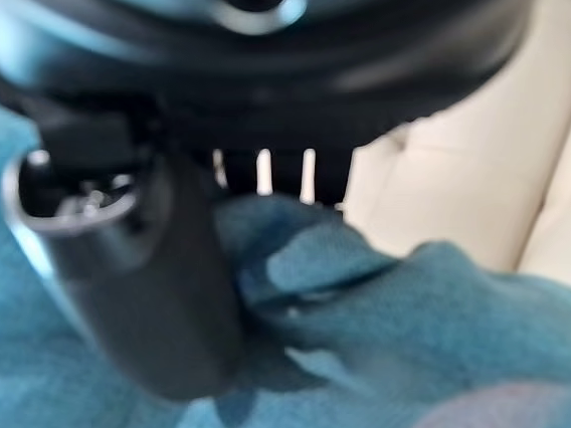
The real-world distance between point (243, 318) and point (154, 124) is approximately 6 centimetres.
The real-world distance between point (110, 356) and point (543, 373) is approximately 11 centimetres.
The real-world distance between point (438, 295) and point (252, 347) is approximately 5 centimetres.
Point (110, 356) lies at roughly 8 centimetres from the camera.
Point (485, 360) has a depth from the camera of 8 centimetres.
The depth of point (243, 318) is 9 centimetres.
